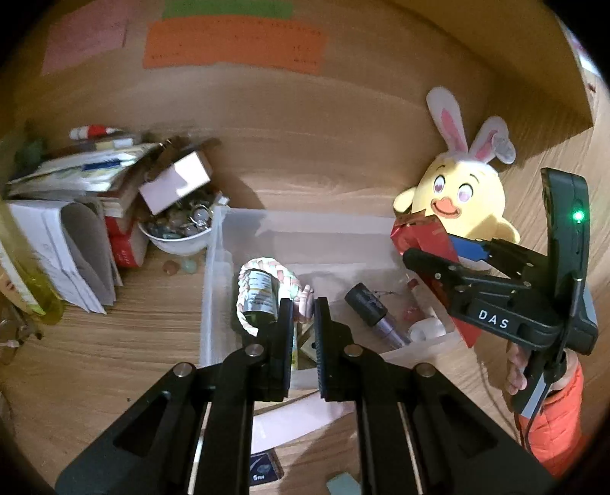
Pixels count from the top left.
the spot at pixel x=196, y=351 or the spot at pixel x=305, y=223 nearer to camera
spot at pixel x=196, y=351
Estimate depth: the spot at pixel x=438, y=330. [inches] Round it.
8
How far off is the spot at pixel x=196, y=128 from whoever took this picture, in inches? Round it.
9
What's the distance from my viewpoint to the spot at pixel x=493, y=321, in inches? Round it.
4
Kindly provide the distance between the spot at pixel x=305, y=223 and the spot at pixel x=409, y=64. [inches] Round it.
11
